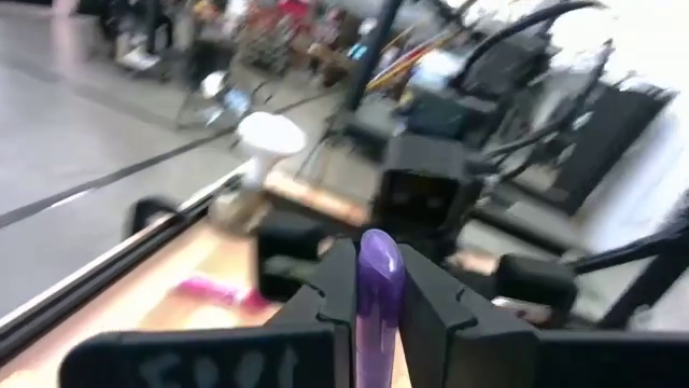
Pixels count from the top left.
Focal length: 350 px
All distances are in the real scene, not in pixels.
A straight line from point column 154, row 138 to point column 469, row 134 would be 2.83 m long.
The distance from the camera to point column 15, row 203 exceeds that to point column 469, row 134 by 1.31 m.
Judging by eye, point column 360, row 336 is 0.09 m from the camera.
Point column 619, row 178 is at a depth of 3.53 m.
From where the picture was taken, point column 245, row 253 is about 0.51 m away.
